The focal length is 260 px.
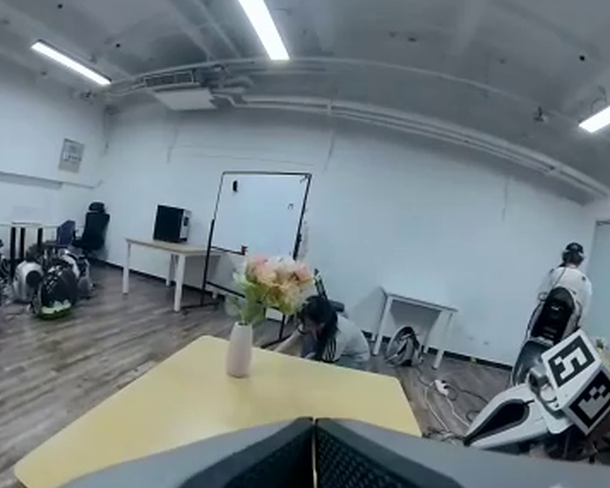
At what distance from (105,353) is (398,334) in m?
2.91

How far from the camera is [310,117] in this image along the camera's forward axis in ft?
12.60

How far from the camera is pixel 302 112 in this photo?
3.88 metres

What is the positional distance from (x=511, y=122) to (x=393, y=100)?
159.6 cm

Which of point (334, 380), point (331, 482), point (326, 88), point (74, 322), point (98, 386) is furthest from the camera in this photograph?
point (326, 88)

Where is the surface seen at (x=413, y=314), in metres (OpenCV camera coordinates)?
(1.421, 0.883, 3.106)

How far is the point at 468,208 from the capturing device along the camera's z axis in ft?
10.44

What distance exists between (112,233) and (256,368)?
5.37m

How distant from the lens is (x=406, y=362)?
257.0cm

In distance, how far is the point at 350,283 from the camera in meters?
3.44

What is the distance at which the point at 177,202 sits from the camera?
421.7 centimetres

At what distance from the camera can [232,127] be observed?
13.550 ft

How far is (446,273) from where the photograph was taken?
315.3cm

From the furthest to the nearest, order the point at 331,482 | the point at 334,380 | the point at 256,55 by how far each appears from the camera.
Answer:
the point at 256,55
the point at 334,380
the point at 331,482

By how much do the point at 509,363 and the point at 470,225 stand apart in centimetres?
203.8

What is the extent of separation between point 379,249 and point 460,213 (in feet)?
3.98

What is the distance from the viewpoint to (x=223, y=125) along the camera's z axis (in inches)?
164.33

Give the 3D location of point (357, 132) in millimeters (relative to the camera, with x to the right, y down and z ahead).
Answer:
(737, -1624, 3656)

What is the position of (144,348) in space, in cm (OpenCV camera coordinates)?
(-141.4, 86.3, 192.5)

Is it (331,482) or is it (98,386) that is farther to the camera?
(98,386)

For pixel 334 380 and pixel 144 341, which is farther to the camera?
pixel 144 341

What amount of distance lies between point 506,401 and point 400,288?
3213 millimetres

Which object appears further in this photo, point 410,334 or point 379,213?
point 379,213
